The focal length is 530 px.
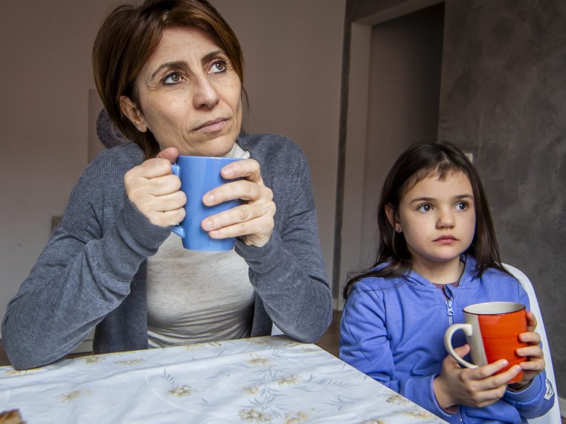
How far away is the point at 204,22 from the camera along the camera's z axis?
0.89 m

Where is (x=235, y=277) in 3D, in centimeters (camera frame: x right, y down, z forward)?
(-10, 13, 107)

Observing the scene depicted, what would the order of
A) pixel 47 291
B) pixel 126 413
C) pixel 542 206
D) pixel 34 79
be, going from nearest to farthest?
pixel 126 413 < pixel 47 291 < pixel 542 206 < pixel 34 79

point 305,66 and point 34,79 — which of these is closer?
point 34,79

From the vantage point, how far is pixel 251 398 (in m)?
0.62

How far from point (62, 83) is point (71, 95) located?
0.09 meters

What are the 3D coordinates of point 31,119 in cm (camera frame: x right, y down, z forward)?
(-154, -57, 322)

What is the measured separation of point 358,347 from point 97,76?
0.73 meters

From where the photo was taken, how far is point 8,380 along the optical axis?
0.65 meters

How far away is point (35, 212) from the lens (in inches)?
129

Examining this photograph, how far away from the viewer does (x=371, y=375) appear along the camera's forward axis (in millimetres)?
1017

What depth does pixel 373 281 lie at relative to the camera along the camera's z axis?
1.15 meters

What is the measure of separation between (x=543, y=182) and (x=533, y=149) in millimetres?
168

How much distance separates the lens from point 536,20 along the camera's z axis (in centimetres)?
252

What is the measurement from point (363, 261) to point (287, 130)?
4.16 ft

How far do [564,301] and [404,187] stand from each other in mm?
1640

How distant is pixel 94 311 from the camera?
0.73 metres

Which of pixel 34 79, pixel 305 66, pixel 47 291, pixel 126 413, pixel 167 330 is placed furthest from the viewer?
pixel 305 66

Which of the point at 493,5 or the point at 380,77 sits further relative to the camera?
the point at 380,77

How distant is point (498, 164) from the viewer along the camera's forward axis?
8.93 feet

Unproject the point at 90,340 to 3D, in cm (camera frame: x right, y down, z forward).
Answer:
(-102, 68, 278)

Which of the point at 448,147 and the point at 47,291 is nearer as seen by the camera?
the point at 47,291

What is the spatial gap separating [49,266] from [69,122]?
2.71m
